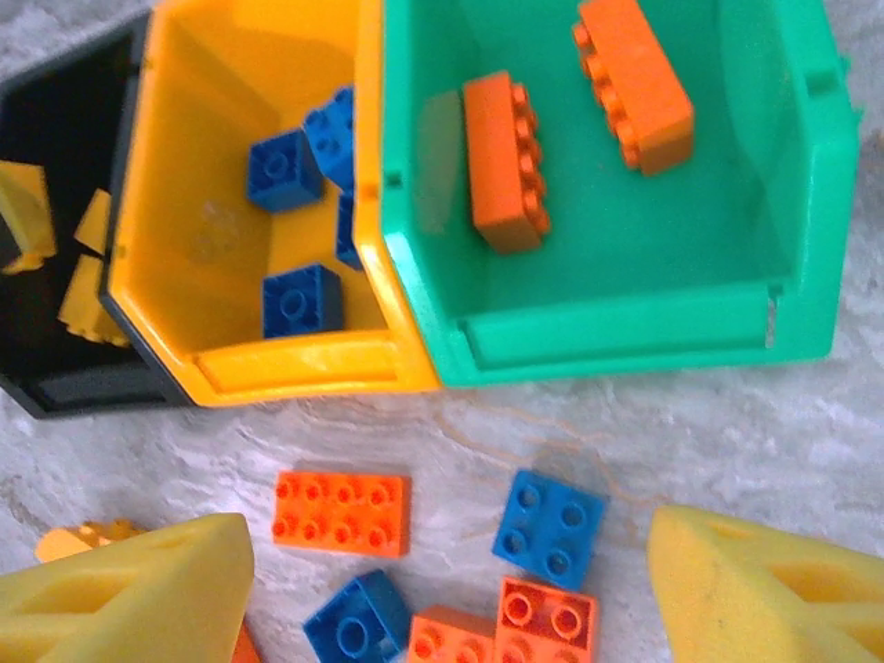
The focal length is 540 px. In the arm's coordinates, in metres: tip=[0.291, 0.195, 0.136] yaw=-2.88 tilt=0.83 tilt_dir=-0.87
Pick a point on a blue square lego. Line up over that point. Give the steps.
Blue square lego: at (550, 521)
Spot straight below the gripper: (574, 514)
Gap right in the image ≈ -0.010 m
Gap up in the image ≈ -0.003 m
Image right, in the arm's axes = (cos(yaw), sin(yaw)) = (cos(-2.88), sin(-2.88)) = (-0.966, -0.259)
Image up, in the arm's axes = (-sin(yaw), cos(yaw)) = (0.259, -0.966)
Move = gap right × image right + gap up × image up = -0.010 × (-0.966, -0.259) + (-0.003) × (0.259, -0.966) = (0.009, 0.005) m
Goal = tip + move = (0.291, 0.195) + (0.009, 0.005) = (0.300, 0.200) m
Length of the move = √(0.009² + 0.005²) = 0.010 m
Lined up already (within 0.02 m)? 0.010 < 0.02, so yes
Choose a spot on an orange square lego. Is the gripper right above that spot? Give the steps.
Orange square lego: at (357, 514)
Spot straight below the gripper: (574, 514)
Gap right in the image ≈ -0.093 m
Gap up in the image ≈ 0.000 m
Image right, in the arm's axes = (cos(yaw), sin(yaw)) = (cos(-2.88), sin(-2.88)) = (-0.966, -0.259)
Image up, in the arm's axes = (-sin(yaw), cos(yaw)) = (0.259, -0.966)
Move = gap right × image right + gap up × image up = -0.093 × (-0.966, -0.259) + 0.000 × (0.259, -0.966) = (0.090, 0.024) m
Goal = tip + move = (0.291, 0.195) + (0.090, 0.024) = (0.381, 0.219) m
Length of the move = √(0.090² + 0.024²) = 0.093 m
Lined up (within 0.02 m)? 0.093 ≥ 0.02, so no
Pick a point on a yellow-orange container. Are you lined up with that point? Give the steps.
Yellow-orange container: at (238, 69)
Spot straight below the gripper: (574, 514)
Gap right in the image ≈ -0.143 m
Gap up in the image ≈ 0.212 m
Image right, in the arm's axes = (cos(yaw), sin(yaw)) = (cos(-2.88), sin(-2.88)) = (-0.966, -0.259)
Image up, in the arm's axes = (-sin(yaw), cos(yaw)) = (0.259, -0.966)
Move = gap right × image right + gap up × image up = -0.143 × (-0.966, -0.259) + 0.212 × (0.259, -0.966) = (0.193, -0.168) m
Goal = tip + move = (0.291, 0.195) + (0.193, -0.168) = (0.484, 0.027) m
Length of the move = √(0.193² + (-0.168)²) = 0.256 m
Lined up (within 0.02 m)? 0.256 ≥ 0.02, so no
